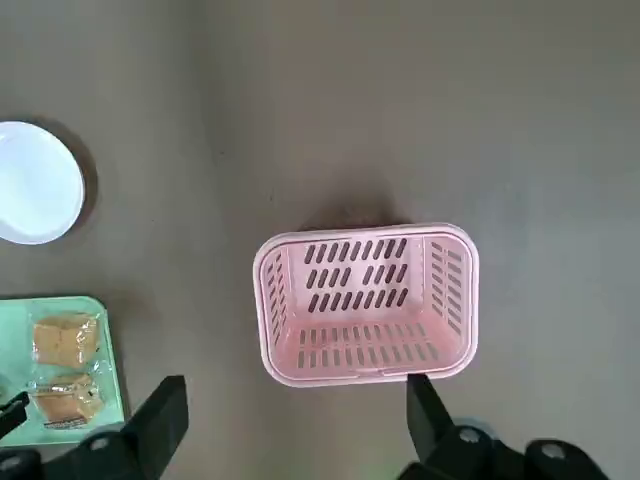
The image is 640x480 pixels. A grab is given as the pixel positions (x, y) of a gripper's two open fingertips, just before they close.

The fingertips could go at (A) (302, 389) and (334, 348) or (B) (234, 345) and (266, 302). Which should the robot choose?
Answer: A

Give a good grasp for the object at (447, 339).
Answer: [[353, 251], [354, 208]]

